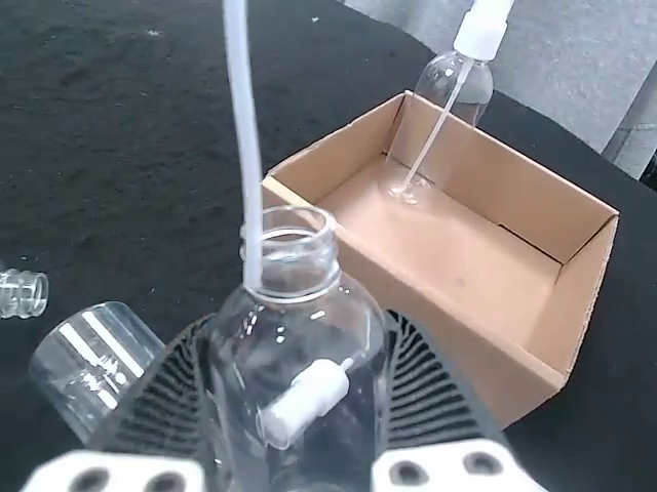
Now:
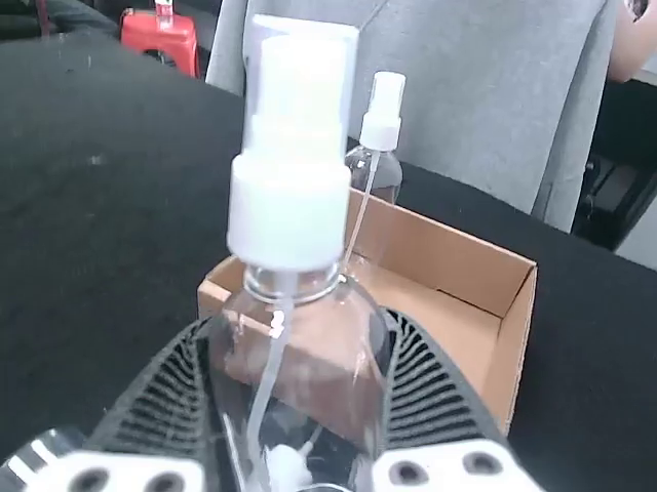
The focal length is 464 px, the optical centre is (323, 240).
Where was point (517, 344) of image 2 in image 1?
[586, 297]
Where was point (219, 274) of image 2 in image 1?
[284, 171]
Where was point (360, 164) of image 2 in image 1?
[449, 72]
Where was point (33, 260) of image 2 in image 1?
[89, 131]
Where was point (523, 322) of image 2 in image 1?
[594, 271]
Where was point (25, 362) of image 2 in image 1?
[79, 232]
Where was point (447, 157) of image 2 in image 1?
[521, 83]
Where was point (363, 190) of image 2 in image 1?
[444, 104]
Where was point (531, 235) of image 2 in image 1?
[604, 181]
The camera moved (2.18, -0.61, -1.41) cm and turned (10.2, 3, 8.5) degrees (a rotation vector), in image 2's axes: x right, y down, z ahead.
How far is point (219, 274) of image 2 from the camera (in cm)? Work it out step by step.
Same point in image 1: (284, 171)
Lens distortion: small
Without the rotation = (284, 171) rotated by (-10.2, -3, -8.5) degrees = (256, 262)
Shift in x = 256 - 219 = 37 px
Pixels from centre = 256 - 323 = -67 px
Depth = (focal length * move right - pixels from centre * move ahead) / shift = (464 * 2.18 - (-67) * (-1.41)) / 37 = (1011.52 - 94.47) / 37 = 917.05 / 37 = 24.8 cm
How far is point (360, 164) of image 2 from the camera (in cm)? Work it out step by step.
Same point in image 1: (449, 72)
Lens distortion: small
Without the rotation = (449, 72) rotated by (-10.2, -3, -8.5) degrees = (399, 148)
Shift in x = 399 - 360 = 39 px
Pixels from centre = 399 - 323 = 76 px
Depth = (focal length * move right - pixels from centre * move ahead) / shift = (464 * 2.18 - 76 * (-1.41)) / 39 = (1011.52 - (-107.16)) / 39 = 1118.68 / 39 = 28.7 cm
